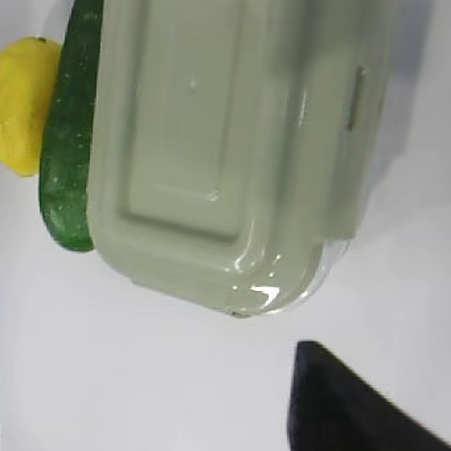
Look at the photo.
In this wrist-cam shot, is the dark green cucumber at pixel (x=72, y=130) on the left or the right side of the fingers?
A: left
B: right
A
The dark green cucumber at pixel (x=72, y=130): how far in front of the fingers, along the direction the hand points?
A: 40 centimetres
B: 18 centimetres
B
